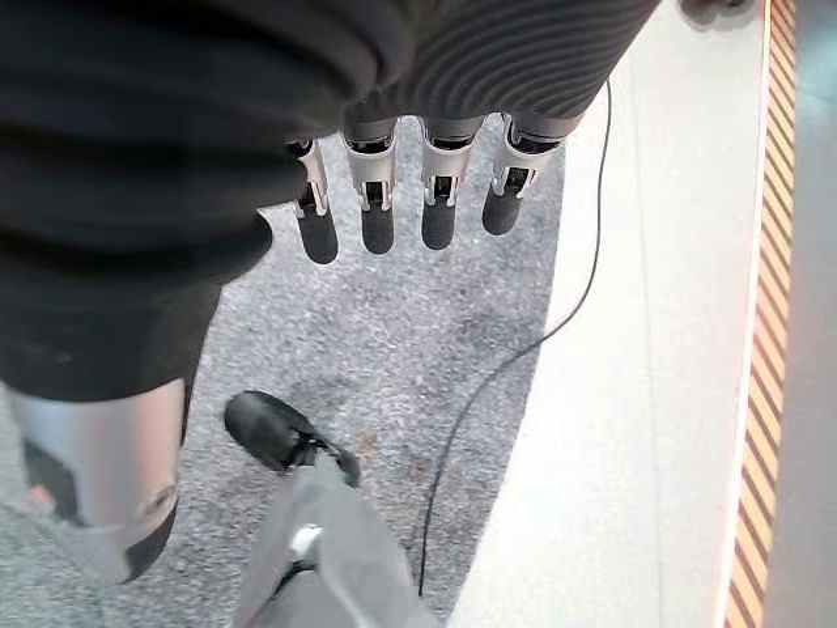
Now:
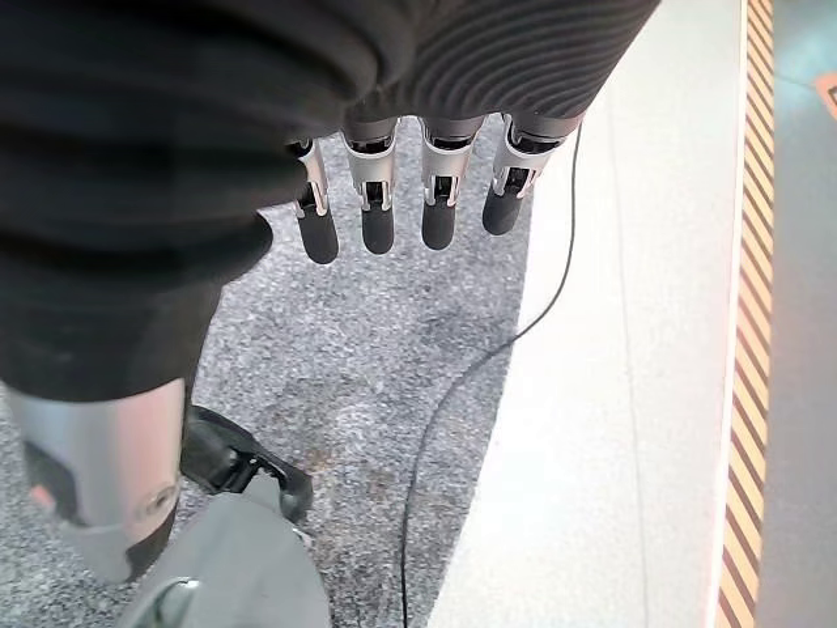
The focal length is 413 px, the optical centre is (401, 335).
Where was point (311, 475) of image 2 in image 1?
[359, 457]
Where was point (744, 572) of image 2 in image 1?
[755, 564]
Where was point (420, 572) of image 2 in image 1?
[454, 547]
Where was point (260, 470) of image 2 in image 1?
[319, 449]
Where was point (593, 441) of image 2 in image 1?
[614, 436]
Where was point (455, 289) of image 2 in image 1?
[488, 293]
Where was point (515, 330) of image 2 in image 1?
[543, 331]
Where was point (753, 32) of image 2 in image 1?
[777, 47]
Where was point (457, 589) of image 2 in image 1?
[487, 565]
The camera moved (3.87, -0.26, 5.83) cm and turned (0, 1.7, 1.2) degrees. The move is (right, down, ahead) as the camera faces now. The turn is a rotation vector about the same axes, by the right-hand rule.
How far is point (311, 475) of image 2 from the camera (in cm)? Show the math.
Same point in image 1: (359, 457)
Lens distortion: small
With the camera's turn undone = (359, 457) rotated by (0, -1.7, -1.2) degrees = (349, 458)
Parallax in x = 349 − 311 = 38 px
Pixels from centre = 349 − 401 = -52 px
Depth = (focal length × move right − pixels from centre × move ahead) / parallax = (413 × 3.87 − (-52) × 5.83) / 38 = (1598.31 − (-303.16)) / 38 = 1901.47 / 38 = 50.0 cm
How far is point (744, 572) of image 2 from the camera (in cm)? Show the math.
Same point in image 1: (755, 564)
Lens distortion: small
With the camera's turn undone = (755, 564) rotated by (0, -1.7, -1.2) degrees = (739, 551)
Parallax in y = 551 − 572 = -21 px
Pixels from centre = 551 − 335 = 216 px
Depth = (focal length × move down − pixels from centre × move ahead) / parallax = (413 × (-0.26) − 216 × 5.83) / (-21) = (-107.38 − 1259.28) / (-21) = -1366.66 / (-21) = 65.1 cm
